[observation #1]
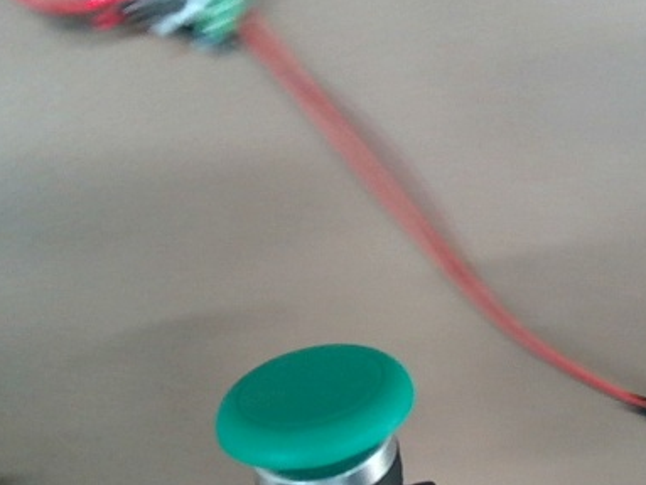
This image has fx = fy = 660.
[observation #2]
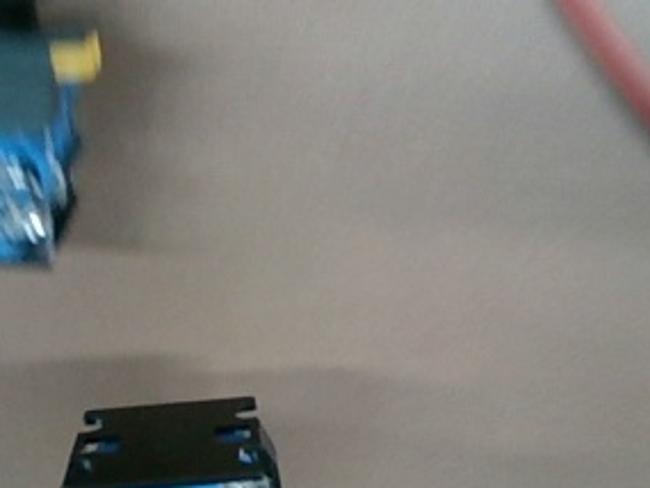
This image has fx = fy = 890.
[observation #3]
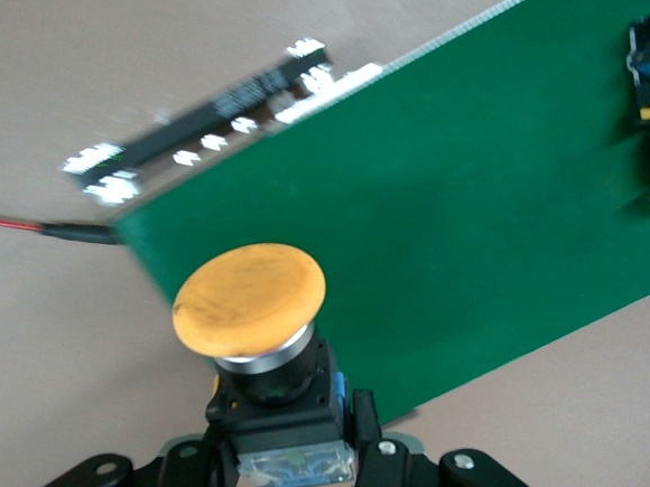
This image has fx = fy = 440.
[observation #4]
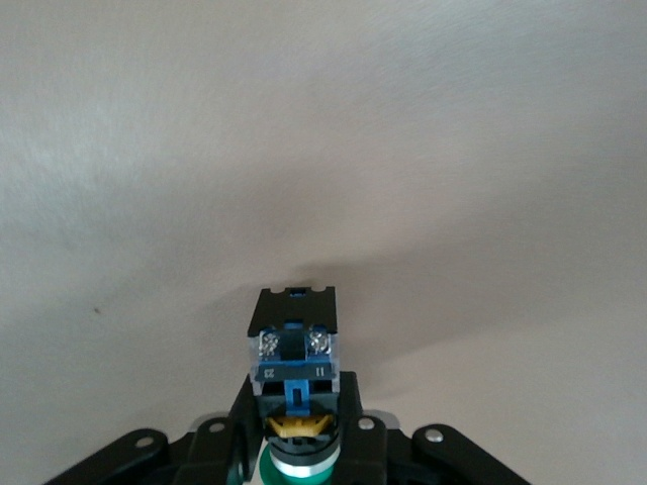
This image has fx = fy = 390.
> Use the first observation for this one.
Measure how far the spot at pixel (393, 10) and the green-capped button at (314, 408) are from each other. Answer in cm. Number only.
13.0
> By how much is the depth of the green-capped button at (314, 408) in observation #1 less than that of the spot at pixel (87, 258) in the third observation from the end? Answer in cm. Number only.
5.2
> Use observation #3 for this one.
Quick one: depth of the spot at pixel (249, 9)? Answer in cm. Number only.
22.5
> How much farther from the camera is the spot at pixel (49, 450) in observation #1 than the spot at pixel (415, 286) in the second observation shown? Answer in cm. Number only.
4.7
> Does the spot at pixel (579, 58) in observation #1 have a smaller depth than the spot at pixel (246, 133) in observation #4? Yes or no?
No.
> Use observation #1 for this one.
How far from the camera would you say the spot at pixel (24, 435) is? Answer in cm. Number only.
23.8
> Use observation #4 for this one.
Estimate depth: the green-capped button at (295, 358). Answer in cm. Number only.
12.8
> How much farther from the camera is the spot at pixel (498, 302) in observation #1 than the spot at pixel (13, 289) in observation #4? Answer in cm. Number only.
5.5
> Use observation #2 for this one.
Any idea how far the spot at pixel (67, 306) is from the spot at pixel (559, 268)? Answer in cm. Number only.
10.6
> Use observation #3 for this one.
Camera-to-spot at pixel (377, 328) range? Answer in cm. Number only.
20.2
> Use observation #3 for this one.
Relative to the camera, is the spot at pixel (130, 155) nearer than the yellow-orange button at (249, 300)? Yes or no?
No.
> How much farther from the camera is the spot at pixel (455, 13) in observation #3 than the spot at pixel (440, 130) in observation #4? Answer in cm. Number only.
7.4
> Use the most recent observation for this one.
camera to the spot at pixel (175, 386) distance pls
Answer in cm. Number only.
18.9
